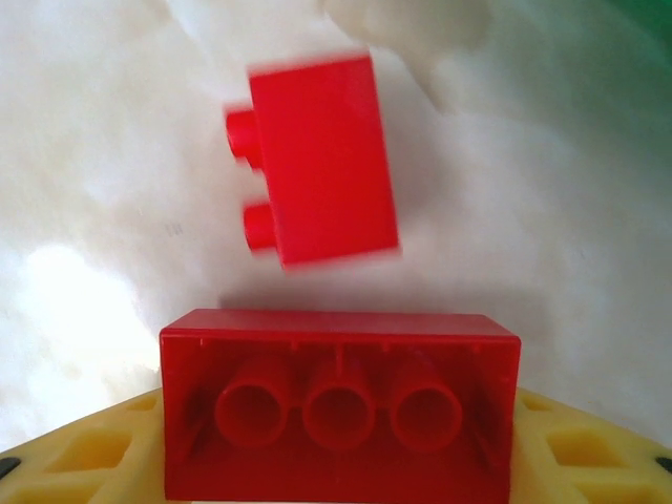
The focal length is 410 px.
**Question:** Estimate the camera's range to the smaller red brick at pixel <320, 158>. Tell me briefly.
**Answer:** About 0.063 metres from the camera.

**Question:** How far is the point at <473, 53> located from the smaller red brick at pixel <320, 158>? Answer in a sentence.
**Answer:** The distance is about 0.054 metres.

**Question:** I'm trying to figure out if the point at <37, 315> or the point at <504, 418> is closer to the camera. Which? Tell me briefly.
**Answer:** Closer: the point at <504, 418>

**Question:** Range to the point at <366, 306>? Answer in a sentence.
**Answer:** The camera is 0.097 metres from the point at <366, 306>.

